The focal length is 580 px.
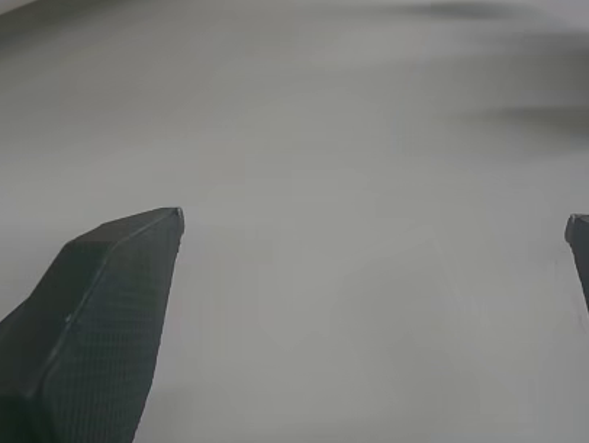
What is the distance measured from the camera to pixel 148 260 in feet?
0.29

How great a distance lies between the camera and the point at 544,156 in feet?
0.60

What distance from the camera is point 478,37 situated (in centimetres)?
22.4

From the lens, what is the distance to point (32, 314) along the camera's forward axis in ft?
0.22

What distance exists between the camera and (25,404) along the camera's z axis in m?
0.06

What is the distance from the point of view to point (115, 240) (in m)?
0.08

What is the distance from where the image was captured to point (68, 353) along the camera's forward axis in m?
0.06

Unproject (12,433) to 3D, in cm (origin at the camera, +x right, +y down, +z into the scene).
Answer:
(-2.8, 2.1, 6.0)

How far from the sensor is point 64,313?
0.217 ft

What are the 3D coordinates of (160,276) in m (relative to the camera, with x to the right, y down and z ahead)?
(-0.021, 0.009, 0.092)

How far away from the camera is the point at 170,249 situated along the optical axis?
9.7 cm

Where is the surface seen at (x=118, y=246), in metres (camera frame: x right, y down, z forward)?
(-0.023, 0.003, 0.077)
